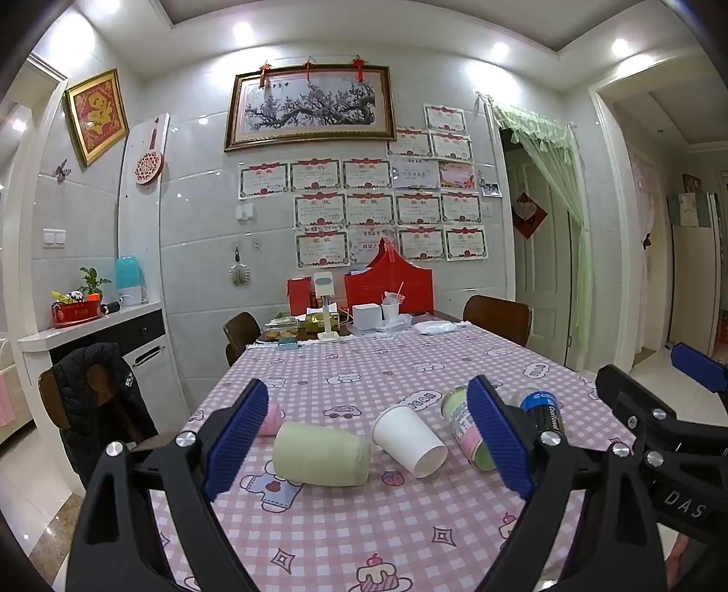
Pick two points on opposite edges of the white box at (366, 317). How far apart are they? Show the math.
Actual span ~ 11.4 cm
Endpoints: (353, 318), (381, 316)
Span in pixels = sqrt((381 - 353)**2 + (318 - 316)**2) = 28 px
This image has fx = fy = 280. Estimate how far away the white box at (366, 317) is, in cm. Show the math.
Depth = focal length * actual span / span in pixels = 280 * 11.4 / 28 = 114.0 cm
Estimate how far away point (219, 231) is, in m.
1.333
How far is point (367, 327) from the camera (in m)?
1.104
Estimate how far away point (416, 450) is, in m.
0.295
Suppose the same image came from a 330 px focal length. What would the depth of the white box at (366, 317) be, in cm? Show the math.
Depth = focal length * actual span / span in pixels = 330 * 11.4 / 28 = 134.4 cm
